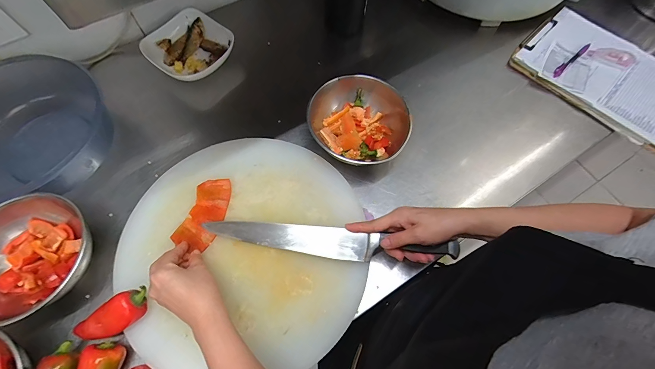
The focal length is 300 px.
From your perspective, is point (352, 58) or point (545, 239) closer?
point (545, 239)

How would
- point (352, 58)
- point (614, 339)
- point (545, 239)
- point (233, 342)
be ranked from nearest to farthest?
point (614, 339)
point (545, 239)
point (233, 342)
point (352, 58)

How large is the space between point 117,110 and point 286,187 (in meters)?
0.409

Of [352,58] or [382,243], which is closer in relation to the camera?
[382,243]

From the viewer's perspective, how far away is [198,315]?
34.5 centimetres

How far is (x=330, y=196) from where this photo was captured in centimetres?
49.1

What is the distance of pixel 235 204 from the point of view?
1.561ft

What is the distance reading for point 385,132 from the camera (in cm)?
53.5

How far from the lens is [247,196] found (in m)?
0.483

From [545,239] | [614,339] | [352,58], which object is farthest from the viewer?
[352,58]

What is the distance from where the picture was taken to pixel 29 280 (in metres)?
0.424

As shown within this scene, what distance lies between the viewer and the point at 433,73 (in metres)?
0.619

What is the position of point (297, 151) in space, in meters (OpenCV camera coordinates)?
(-0.052, -0.057, 0.515)

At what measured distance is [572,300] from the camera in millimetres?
198

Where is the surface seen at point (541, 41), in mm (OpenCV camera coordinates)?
(461, -307, 643)

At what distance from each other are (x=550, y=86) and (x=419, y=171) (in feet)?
1.097

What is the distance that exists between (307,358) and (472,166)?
42.3cm

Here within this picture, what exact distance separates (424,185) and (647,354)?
377 mm

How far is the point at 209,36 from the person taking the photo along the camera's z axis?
0.608 m

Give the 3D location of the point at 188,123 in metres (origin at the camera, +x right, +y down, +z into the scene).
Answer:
(-0.298, -0.131, 0.643)

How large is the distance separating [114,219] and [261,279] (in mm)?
269

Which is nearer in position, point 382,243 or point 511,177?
point 382,243

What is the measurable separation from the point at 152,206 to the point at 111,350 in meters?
0.201
